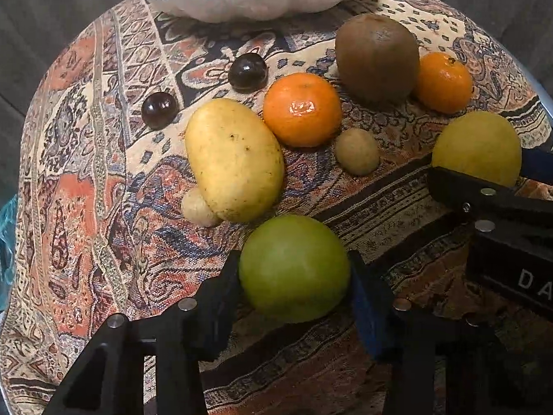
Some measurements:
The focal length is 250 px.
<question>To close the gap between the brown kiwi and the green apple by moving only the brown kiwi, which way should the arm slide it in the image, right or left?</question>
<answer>left</answer>
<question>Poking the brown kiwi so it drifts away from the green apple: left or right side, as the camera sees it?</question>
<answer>left</answer>
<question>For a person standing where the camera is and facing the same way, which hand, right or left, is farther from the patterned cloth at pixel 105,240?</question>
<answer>right</answer>
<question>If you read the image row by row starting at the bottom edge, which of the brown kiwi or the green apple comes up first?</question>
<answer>the green apple</answer>
